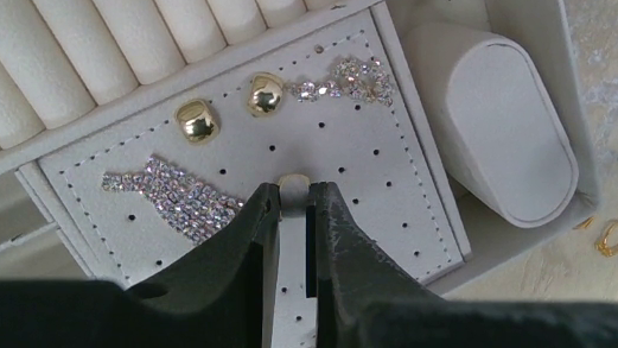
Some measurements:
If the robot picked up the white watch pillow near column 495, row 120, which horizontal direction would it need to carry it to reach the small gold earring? Left.
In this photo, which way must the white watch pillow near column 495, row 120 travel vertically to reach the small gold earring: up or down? Down.
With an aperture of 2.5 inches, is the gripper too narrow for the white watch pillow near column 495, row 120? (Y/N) N.
